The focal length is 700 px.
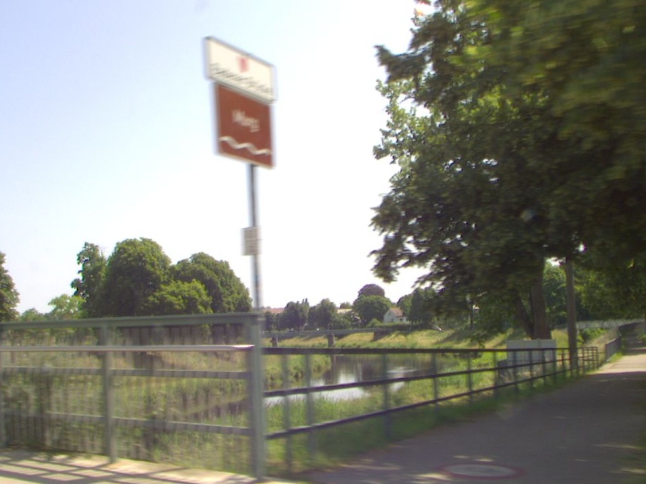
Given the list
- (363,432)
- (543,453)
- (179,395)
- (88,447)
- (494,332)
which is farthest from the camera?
(494,332)

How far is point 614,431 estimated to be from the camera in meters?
8.82

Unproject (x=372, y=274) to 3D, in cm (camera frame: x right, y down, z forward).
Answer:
(103, 69, 1513)

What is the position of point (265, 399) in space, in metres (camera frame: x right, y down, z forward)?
(-0.45, 1.18, 5.34)

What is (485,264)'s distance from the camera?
13.0 metres

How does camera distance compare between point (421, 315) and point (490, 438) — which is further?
point (421, 315)

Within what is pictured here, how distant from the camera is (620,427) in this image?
916cm

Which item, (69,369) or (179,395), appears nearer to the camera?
(179,395)

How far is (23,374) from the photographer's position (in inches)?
267

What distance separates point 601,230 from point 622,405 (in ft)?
10.2

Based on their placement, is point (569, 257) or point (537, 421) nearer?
point (537, 421)

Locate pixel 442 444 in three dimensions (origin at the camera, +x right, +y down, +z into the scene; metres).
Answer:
(1.30, 2.12, 7.59)

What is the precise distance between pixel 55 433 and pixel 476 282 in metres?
10.1

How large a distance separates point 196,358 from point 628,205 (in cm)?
1078

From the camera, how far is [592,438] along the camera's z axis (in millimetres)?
8138

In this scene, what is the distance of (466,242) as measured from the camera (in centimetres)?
1434

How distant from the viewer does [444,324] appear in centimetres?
1421

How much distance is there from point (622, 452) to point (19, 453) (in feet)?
19.9

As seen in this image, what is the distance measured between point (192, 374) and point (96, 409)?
3.98 feet

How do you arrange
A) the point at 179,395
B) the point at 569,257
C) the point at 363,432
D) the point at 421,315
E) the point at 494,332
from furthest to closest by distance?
1. the point at 494,332
2. the point at 421,315
3. the point at 569,257
4. the point at 363,432
5. the point at 179,395

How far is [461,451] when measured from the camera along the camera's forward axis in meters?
7.14

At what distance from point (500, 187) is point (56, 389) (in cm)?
1051

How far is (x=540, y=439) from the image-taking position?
8.02m
